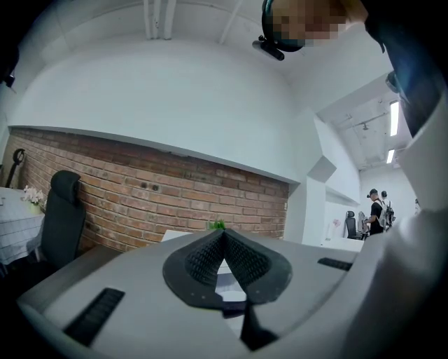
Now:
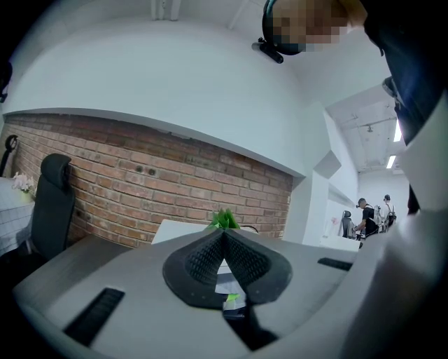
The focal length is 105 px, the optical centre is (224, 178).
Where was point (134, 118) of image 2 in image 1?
[137, 140]
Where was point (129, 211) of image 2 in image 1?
[135, 223]
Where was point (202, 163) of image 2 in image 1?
[200, 177]
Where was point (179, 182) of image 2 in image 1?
[180, 196]
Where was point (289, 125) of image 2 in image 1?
[280, 135]
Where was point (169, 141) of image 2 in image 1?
[170, 160]
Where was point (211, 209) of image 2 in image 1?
[210, 219]
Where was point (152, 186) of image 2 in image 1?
[156, 200]
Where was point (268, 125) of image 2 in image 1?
[259, 138]
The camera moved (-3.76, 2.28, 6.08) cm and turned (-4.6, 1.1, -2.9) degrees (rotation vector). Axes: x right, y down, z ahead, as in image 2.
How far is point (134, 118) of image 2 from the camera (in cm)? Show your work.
Match in image 1: (137, 140)
Lens distortion: too large to triangulate
Depth ≈ 37.2 cm
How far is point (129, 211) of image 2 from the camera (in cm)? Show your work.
Match in image 1: (135, 223)
Lens distortion: too large to triangulate
Depth ≈ 42.8 cm
